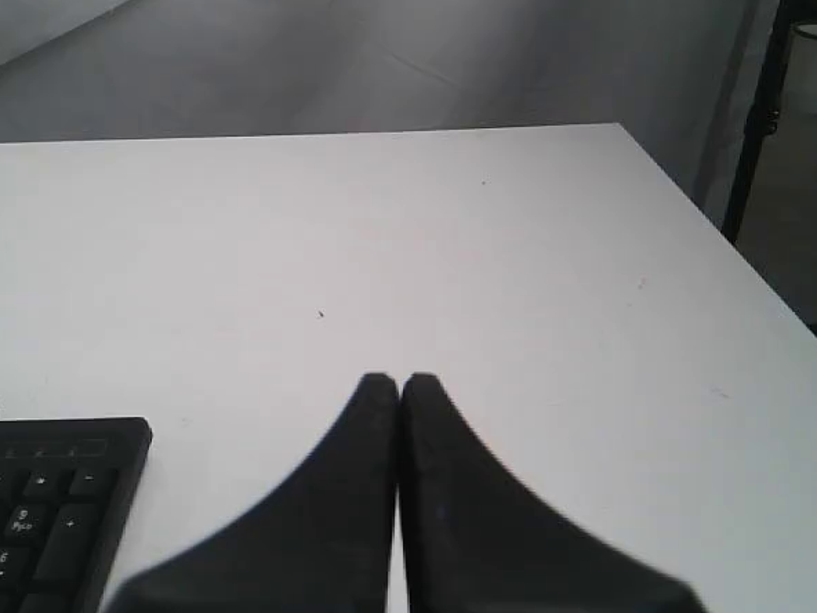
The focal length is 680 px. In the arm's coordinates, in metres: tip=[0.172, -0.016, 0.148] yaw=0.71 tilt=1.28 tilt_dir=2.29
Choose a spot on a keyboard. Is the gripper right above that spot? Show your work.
Keyboard: pixel (33, 518)
Spot straight below the gripper: below the image
Gap right in the image ≈ -0.139 m
Gap up in the image ≈ 0.080 m
Image right, in the arm's axes = (cos(yaw), sin(yaw)) = (cos(0.71), sin(0.71)) = (0.758, 0.652)
Image up, in the arm's axes = (-sin(yaw), cos(yaw)) = (-0.652, 0.758)
Move = gap right · image right + gap up · image up = -0.139 · (0.758, 0.652) + 0.080 · (-0.652, 0.758) = (-0.158, -0.030) m
New position = tip + move = (0.172, -0.016) + (-0.158, -0.030) = (0.014, -0.046) m
Distance to move = √((-0.158)² + (-0.030)²) = 0.161 m
Lined up (within 0.02 m)? 0.161 ≥ 0.02, so no
